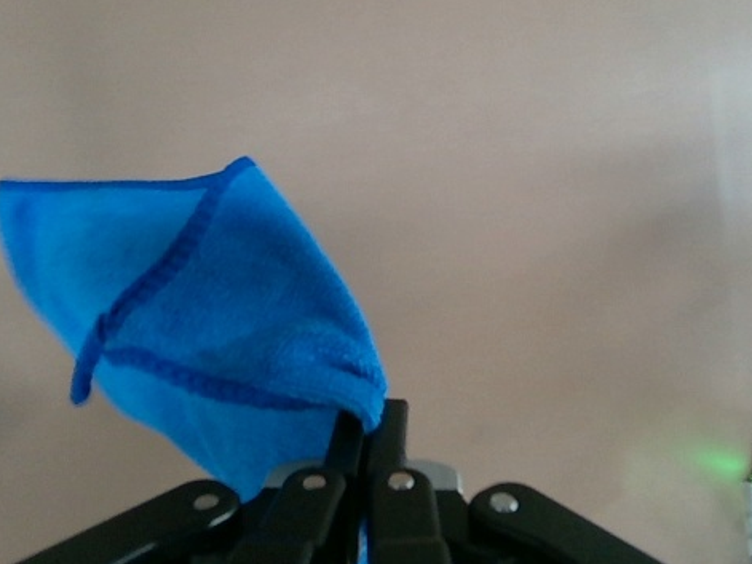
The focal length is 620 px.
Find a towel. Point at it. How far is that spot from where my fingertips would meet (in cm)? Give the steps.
Where the fingertips would meet: pixel (371, 459), depth ≈ 16.4 cm
Towel: pixel (190, 294), depth ≈ 16.8 cm
Ahead = object depth - fingertip depth = 16.8 - 16.4 = 0.4 cm
Right of the fingertips ≈ -4.9 cm
Down from the fingertips ≈ -4.4 cm
Total distance = sqrt(ahead^2 + right^2 + down^2) = sqrt(0.4^2 + (-4.9)^2 + (-4.4)^2) = 6.6 cm
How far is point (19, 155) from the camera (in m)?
0.401
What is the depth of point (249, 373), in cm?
15.5
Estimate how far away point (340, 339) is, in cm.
15.5
